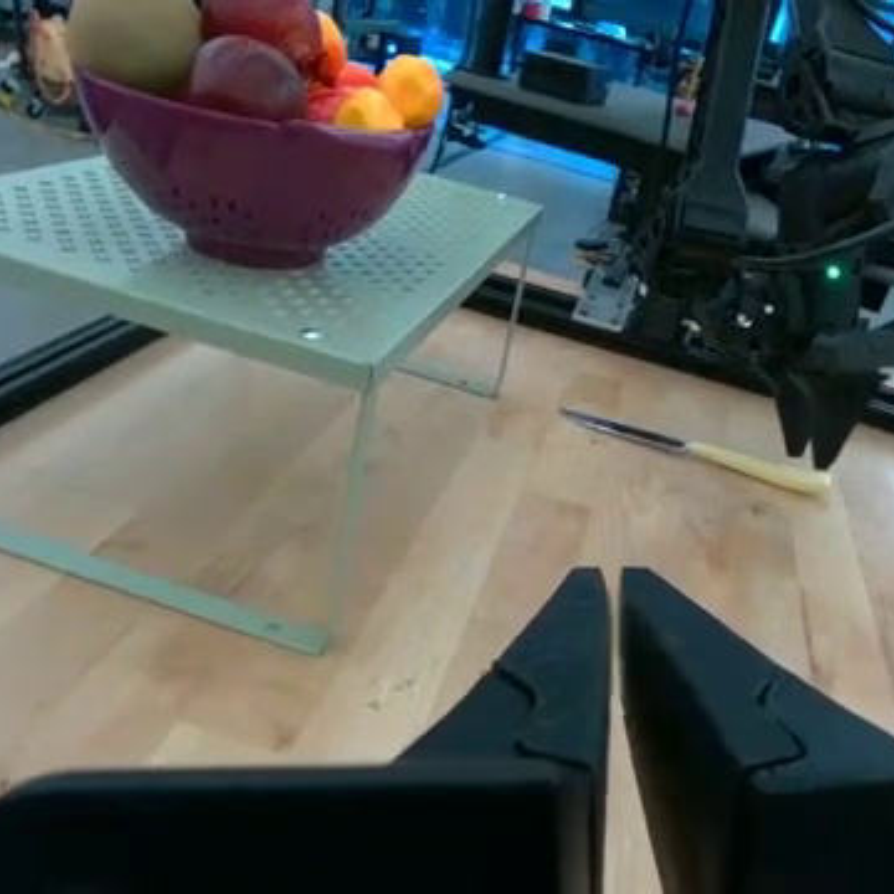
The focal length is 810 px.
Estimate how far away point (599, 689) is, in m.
0.071
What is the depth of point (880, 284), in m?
1.072
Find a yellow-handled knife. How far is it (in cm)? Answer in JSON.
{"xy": [793, 480], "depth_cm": 62.2}
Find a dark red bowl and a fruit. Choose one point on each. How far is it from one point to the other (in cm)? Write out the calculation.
Dark red bowl: pixel (269, 189), depth ≈ 31.1 cm
Fruit: pixel (132, 36), depth ≈ 29.9 cm
Offset in the image plane ≈ 7.3 cm
Depth offset = 31.1 - 29.9 = 1.2 cm
Straight-line distance = sqrt(offset in the image plane^2 + depth offset^2) = sqrt(7.3^2 + 1.2^2) = 7.4 cm
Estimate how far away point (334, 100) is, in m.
0.341
